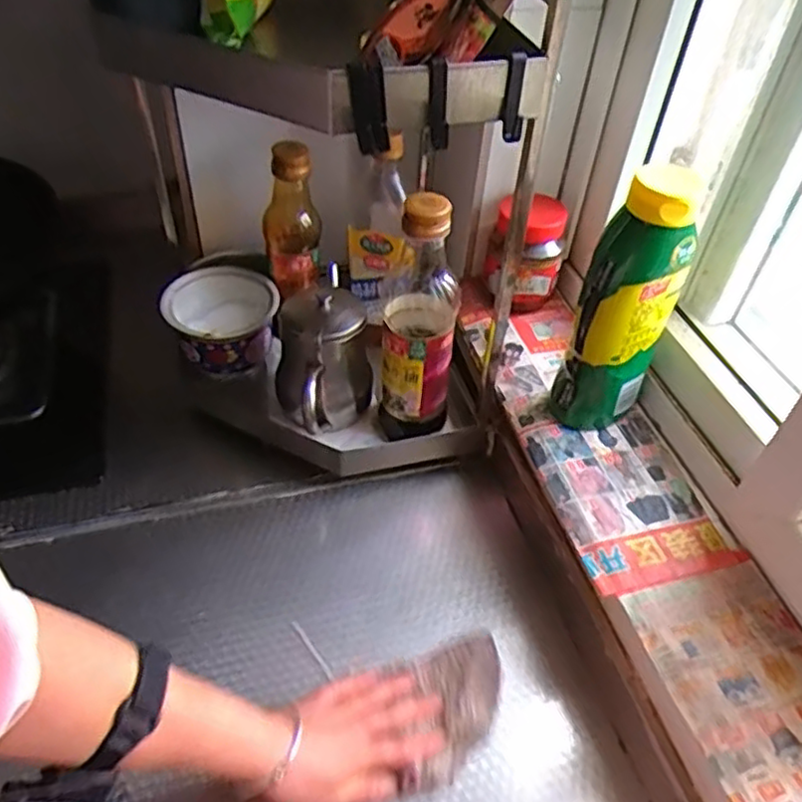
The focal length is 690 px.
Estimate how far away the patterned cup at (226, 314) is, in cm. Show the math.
Edge pixels: (159, 306), (279, 306)
True size ≈ 13.7 cm
Size in the image = 279 − 159 = 120 px
Distance from the camera = focal length × true size / size in the image = 690 × 13.7 / 120 = 78.8 cm
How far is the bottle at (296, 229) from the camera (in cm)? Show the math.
Edge pixels: (292, 140), (292, 295)
True size ≈ 17.0 cm
Size in the image = 295 − 140 = 155 px
Distance from the camera = focal length × true size / size in the image = 690 × 17.0 / 155 = 75.7 cm
